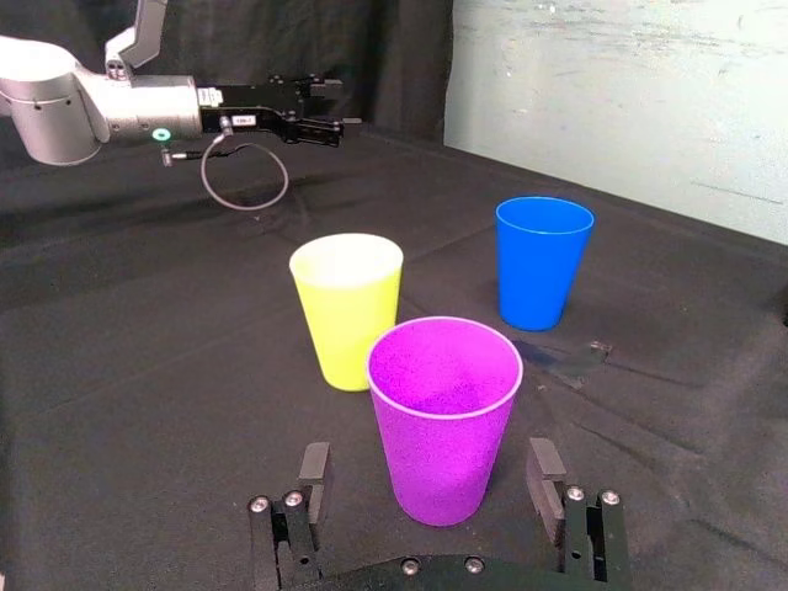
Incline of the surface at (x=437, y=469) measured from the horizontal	81°
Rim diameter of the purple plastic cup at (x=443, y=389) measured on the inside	62 millimeters
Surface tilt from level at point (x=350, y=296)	82°
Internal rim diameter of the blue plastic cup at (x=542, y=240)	61 millimeters
